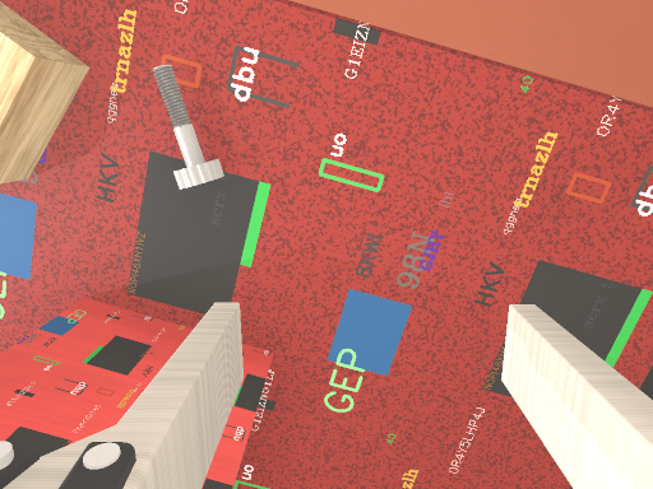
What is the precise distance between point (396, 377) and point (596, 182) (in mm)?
126

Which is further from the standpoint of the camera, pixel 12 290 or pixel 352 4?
pixel 352 4

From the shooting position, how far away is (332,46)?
17.9 cm

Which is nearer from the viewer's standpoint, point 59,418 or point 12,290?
point 59,418

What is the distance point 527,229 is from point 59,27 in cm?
21.4

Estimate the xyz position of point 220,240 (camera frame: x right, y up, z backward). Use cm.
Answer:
(-4.9, 0.2, -20.3)

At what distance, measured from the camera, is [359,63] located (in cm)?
18.0

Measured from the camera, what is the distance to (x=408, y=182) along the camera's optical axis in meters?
0.19

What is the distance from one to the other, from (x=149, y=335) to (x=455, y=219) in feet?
0.48

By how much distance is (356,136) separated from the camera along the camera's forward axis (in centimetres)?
18.8

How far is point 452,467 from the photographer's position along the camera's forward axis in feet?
0.76

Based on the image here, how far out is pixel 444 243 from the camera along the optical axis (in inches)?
7.84

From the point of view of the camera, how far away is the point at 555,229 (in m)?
0.20

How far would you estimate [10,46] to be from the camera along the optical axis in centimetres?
15.2

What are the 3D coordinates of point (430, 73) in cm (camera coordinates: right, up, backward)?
(4.2, 6.9, -18.0)

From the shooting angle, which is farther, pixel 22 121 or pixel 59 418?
pixel 22 121

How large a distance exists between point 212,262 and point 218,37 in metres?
0.10
